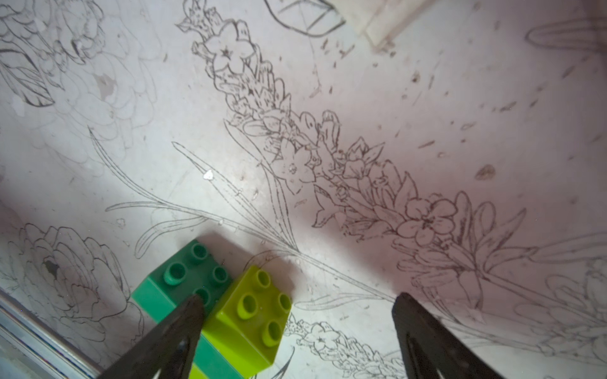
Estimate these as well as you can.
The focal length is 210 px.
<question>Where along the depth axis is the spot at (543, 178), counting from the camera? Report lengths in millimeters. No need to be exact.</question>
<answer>77</answer>
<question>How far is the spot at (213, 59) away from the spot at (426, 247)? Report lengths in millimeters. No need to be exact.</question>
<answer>122</answer>
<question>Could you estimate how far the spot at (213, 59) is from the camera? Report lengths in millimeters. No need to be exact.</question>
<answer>94</answer>
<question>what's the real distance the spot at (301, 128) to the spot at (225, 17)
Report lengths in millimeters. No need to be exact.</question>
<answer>52</answer>
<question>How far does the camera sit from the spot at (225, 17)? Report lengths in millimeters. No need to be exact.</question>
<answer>88</answer>
